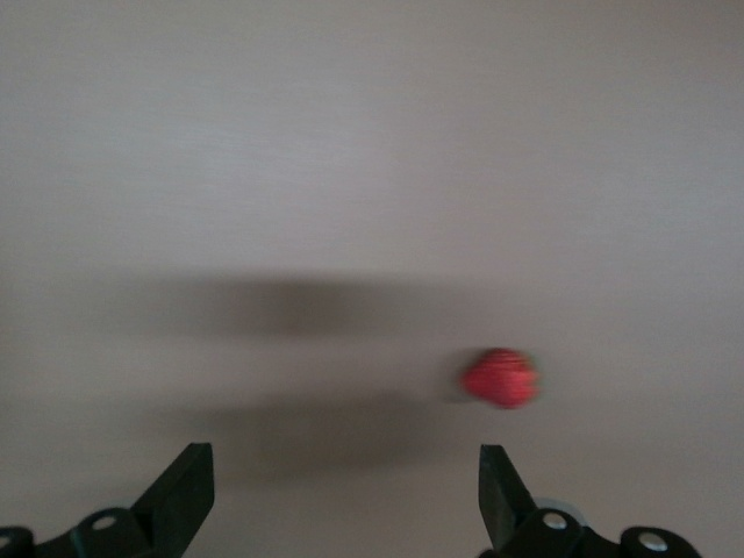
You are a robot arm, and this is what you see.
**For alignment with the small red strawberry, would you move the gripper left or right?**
Right

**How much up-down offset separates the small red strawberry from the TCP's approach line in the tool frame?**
Up 0.6 cm

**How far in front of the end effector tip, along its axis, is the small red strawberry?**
About 7.3 cm

